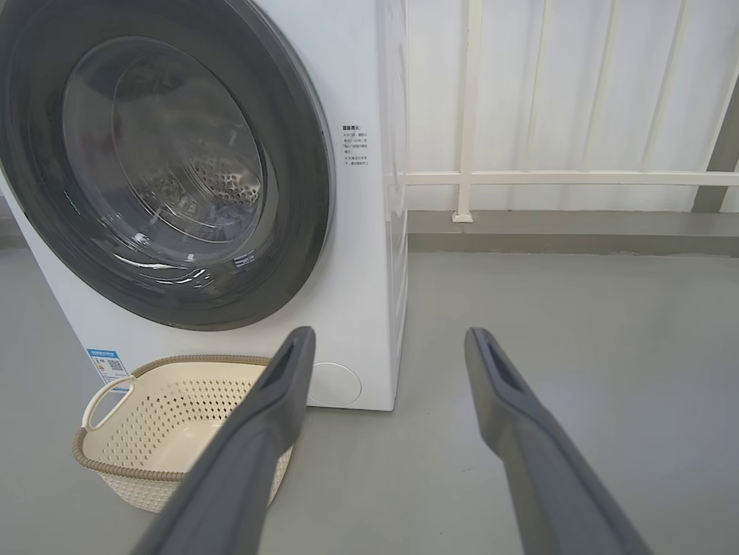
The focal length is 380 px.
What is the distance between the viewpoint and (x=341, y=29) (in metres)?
0.394

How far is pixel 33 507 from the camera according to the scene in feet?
1.822

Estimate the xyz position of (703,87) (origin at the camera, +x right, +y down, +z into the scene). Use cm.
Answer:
(95.8, -54.5, 103.3)

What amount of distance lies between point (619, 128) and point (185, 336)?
1.278m

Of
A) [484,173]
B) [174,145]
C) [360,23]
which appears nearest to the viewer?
[360,23]

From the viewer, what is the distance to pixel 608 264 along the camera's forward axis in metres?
1.134

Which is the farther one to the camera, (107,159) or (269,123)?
(107,159)

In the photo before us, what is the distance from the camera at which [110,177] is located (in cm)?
54.9

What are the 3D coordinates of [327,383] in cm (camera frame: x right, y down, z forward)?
(-6.9, 17.5, 63.2)

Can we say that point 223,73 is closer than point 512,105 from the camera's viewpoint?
Yes

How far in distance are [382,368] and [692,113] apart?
3.998 ft

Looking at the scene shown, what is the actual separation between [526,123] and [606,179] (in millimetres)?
310

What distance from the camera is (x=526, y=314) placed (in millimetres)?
925

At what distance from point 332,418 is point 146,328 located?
1.139 feet

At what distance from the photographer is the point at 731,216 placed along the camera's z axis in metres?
1.191

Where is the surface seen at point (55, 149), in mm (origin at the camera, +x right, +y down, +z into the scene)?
(-421, -171, 502)

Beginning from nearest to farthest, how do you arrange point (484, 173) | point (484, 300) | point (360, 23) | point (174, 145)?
point (360, 23)
point (174, 145)
point (484, 300)
point (484, 173)

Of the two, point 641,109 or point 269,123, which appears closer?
point 269,123

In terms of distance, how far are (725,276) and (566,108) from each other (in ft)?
2.133

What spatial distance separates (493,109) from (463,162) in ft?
0.593

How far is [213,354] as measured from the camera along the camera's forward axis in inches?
25.22

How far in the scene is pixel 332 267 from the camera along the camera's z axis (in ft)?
1.729

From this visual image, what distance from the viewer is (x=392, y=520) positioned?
0.504m
